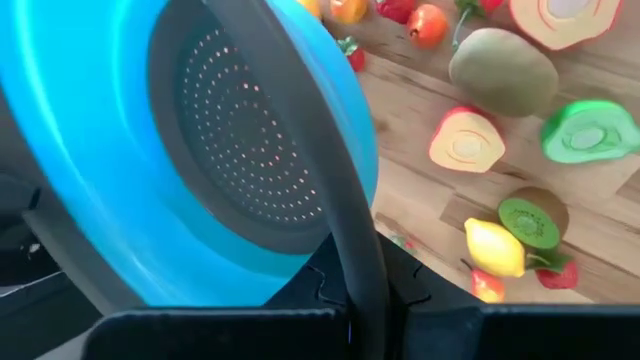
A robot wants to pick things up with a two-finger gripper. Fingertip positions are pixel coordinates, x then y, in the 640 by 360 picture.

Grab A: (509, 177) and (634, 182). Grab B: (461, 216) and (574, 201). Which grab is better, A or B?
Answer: B

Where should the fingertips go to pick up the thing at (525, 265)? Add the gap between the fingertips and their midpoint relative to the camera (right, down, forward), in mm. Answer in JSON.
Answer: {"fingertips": [[459, 226], [572, 234]], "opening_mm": 90, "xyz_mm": [167, 46, 290]}

